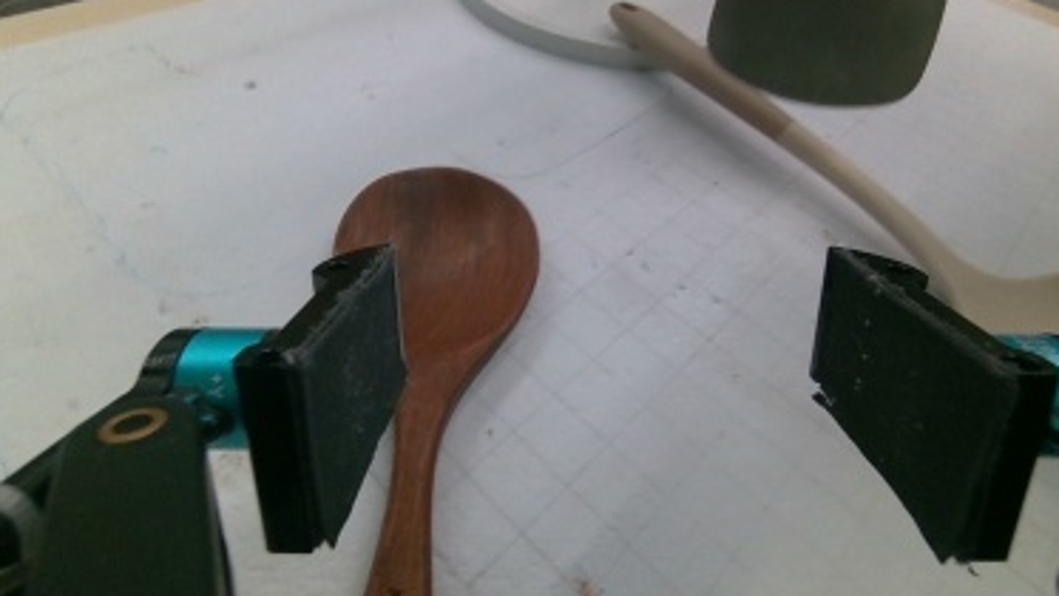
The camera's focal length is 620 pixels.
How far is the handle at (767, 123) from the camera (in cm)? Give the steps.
Physical span ≈ 22.5 cm
Endpoints: (620, 4), (966, 284)
Span in the image = √((966 − 620)² + (284 − 4)²) = 445 px
Depth = focal length × physical span ÷ span in the image = 620 × 22.5 ÷ 445 = 31.3 cm
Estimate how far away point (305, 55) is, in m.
0.322
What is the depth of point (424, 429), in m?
0.177
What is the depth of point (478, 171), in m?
0.276
